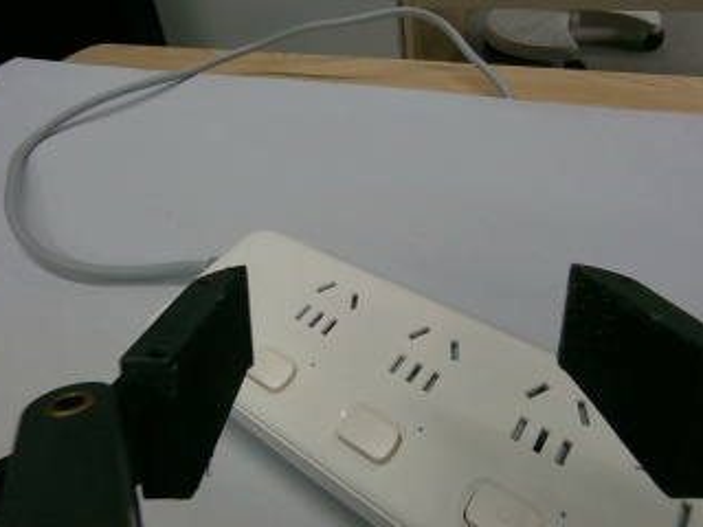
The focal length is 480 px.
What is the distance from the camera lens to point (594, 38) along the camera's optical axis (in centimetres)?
169.4

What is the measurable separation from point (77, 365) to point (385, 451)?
151 mm

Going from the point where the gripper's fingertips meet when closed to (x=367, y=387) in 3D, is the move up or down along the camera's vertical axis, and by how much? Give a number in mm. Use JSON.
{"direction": "down", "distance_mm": 33}

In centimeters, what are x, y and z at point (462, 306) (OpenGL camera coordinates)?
(4.8, -1.8, -20.5)

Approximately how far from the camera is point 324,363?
16.0 centimetres

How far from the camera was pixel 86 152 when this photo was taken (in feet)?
1.16

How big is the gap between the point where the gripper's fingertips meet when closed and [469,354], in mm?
56

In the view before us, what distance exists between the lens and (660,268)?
20.3cm

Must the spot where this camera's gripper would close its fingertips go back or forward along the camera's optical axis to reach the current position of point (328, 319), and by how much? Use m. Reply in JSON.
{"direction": "forward", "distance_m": 0.061}

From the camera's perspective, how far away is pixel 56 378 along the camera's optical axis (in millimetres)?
208

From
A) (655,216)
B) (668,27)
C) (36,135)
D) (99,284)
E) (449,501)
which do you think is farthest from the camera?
(668,27)

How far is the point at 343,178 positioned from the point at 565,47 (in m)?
1.56

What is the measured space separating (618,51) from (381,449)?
1914 millimetres

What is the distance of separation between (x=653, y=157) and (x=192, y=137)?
29.7 cm

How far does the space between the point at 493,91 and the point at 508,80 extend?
0.066 feet

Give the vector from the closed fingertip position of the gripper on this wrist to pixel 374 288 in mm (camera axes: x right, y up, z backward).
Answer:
(-3, -3, -69)

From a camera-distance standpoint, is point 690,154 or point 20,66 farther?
point 20,66

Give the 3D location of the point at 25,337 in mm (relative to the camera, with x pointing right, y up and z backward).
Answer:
(-154, -35, -229)

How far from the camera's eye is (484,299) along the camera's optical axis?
8.10 inches

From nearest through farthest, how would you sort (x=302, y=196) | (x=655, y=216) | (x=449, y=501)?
1. (x=449, y=501)
2. (x=655, y=216)
3. (x=302, y=196)

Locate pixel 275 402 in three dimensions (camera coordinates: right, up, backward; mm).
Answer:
(-24, -44, -153)

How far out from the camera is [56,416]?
61 millimetres

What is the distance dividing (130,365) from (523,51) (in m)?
1.79

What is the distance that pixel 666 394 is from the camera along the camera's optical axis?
72 mm

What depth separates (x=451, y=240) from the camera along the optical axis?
23.4cm

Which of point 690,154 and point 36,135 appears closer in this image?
point 690,154

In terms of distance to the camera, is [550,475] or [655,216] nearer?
[550,475]
